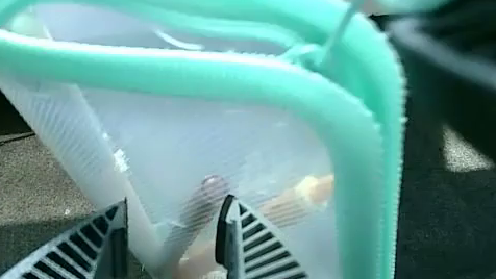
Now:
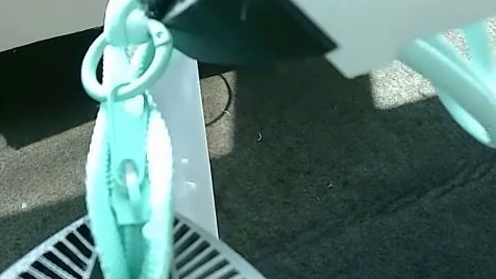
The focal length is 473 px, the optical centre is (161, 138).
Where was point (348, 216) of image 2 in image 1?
out of view
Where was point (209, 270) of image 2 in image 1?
on the gripper
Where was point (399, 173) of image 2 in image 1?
[463, 246]
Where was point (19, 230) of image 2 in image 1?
hidden
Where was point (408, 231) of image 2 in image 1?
out of view
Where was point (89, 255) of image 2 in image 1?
on the gripper
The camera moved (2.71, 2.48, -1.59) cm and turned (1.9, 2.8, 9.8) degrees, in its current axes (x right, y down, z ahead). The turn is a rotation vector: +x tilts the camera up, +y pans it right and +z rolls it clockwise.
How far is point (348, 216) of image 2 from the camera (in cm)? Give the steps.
In image 1: out of view, so can't triangulate
Estimated depth ≈ 33.3 cm
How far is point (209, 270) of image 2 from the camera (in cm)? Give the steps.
In image 1: it moves with the camera, so can't triangulate
Estimated depth ≈ 9.9 cm
